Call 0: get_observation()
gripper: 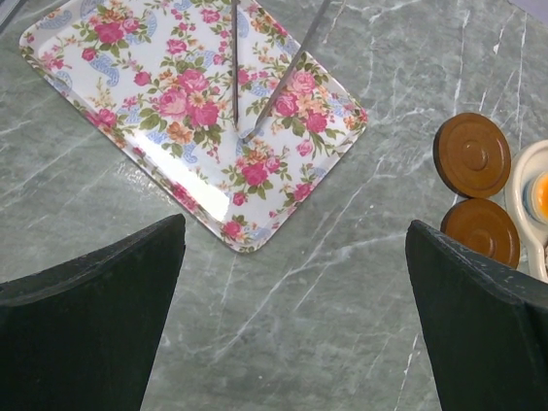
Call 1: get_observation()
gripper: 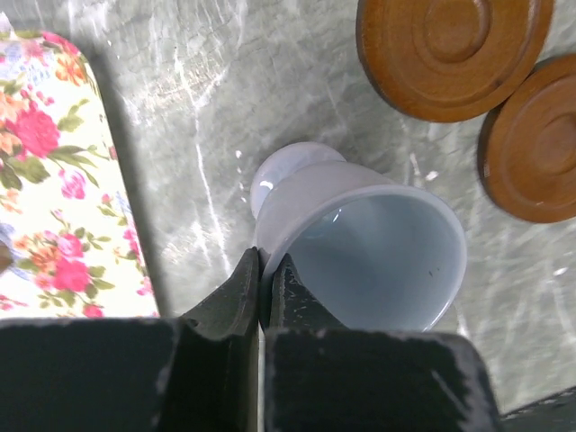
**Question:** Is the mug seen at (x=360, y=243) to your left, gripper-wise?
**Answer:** no

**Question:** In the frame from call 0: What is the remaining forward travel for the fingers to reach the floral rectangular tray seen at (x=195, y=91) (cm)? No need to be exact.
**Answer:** 24

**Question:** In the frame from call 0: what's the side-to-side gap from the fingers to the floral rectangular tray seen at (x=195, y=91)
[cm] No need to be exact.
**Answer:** left 11

